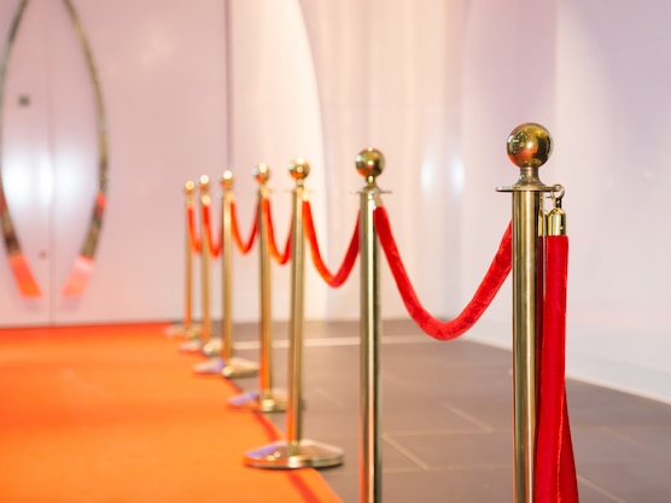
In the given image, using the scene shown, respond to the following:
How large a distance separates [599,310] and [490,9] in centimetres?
318

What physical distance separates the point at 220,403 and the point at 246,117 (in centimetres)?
561

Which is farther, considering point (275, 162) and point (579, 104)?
point (275, 162)

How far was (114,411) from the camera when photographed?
583 cm

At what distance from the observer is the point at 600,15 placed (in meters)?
6.58

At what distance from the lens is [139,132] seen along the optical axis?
11.1 m

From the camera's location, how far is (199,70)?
11220 mm

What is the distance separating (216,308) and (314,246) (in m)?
6.57

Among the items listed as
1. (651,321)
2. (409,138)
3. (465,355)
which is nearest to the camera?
(651,321)

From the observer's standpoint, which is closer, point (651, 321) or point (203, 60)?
point (651, 321)

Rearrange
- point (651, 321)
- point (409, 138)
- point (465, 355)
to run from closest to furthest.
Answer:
point (651, 321) < point (465, 355) < point (409, 138)

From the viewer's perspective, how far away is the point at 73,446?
490cm

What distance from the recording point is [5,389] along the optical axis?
21.9ft

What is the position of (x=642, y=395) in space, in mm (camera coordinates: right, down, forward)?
(1676, 784, 6117)

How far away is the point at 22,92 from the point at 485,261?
191 inches

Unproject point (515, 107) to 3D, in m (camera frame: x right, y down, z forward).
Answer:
(1.32, -1.05, 8.23)

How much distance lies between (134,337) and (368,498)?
6543mm

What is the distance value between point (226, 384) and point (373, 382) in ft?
11.1

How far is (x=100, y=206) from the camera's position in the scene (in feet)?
36.2

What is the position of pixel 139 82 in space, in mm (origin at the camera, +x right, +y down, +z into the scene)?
(-1932, -1665, 11102)

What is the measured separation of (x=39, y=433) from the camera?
5212mm

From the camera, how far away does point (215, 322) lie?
1077 cm

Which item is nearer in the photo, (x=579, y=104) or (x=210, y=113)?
(x=579, y=104)
